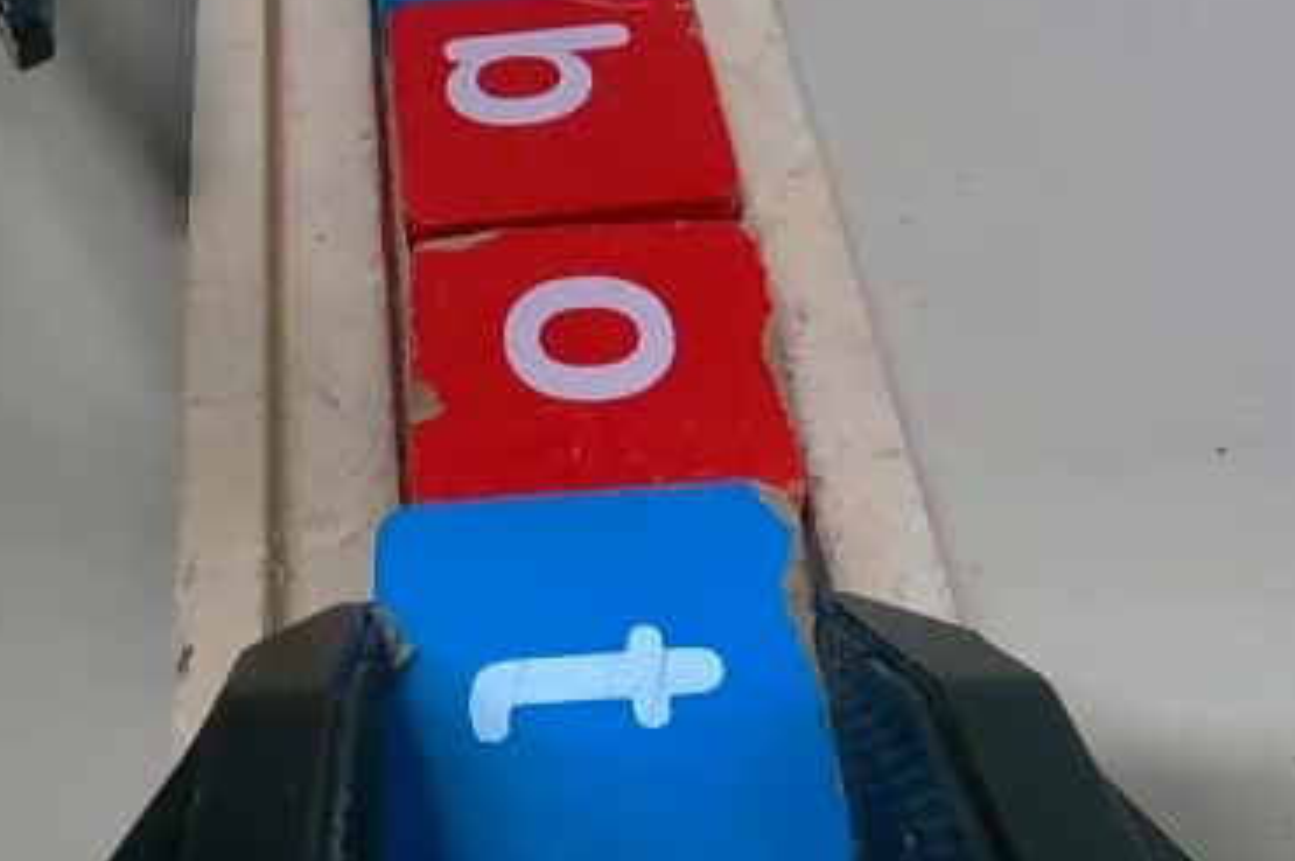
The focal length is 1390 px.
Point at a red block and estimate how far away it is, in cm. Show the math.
Pixel: (586, 355)
Opposite edges: (410, 361), (770, 358)
Apparent size = sqrt((770 - 410)**2 + (361 - 358)**2) = 360 px
Physical size ~ 2.9 cm
Distance from the camera = focal length * physical size / apparent size = 1390 * 2.9 / 360 = 11.2 cm
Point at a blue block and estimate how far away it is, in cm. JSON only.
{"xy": [607, 729], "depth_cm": 9.0}
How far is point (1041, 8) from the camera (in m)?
0.148
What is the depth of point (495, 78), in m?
0.129
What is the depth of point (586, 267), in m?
0.117
